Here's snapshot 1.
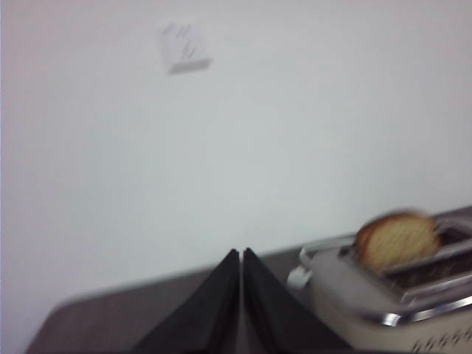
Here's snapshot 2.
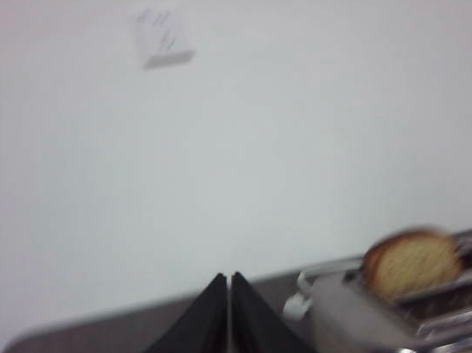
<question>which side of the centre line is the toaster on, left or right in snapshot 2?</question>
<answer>Right</answer>
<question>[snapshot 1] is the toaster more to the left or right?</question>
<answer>Right</answer>
